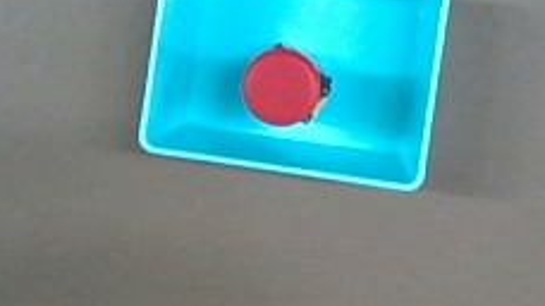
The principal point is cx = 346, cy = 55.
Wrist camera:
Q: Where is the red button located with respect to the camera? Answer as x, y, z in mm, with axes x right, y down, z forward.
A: (-35, 16, 459)
